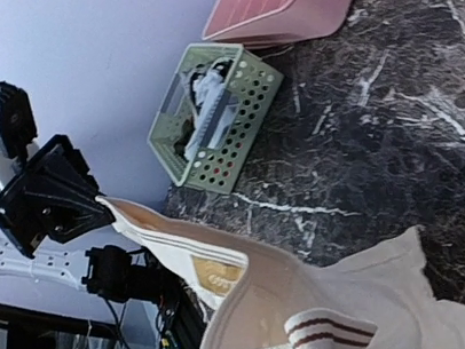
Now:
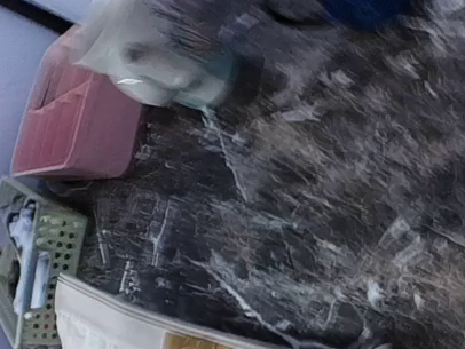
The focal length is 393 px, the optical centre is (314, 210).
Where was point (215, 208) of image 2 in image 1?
[439, 52]
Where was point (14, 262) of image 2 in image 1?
[186, 123]
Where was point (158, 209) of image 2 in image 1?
[373, 58]
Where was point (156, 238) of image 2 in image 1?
[367, 82]
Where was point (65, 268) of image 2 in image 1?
[251, 117]
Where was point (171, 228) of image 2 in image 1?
[386, 71]
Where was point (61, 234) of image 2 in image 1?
[255, 83]
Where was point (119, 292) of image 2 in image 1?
[312, 135]
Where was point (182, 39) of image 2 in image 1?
out of view
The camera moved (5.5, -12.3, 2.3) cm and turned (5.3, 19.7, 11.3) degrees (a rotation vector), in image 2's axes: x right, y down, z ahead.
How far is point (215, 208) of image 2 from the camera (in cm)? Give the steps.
Same point in image 1: (439, 52)
Lens distortion: too large to triangulate
Depth ≈ 33.8 cm
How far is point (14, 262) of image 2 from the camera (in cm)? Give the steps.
Same point in image 1: (186, 123)
Lens distortion: too large to triangulate
Depth ≈ 56.3 cm
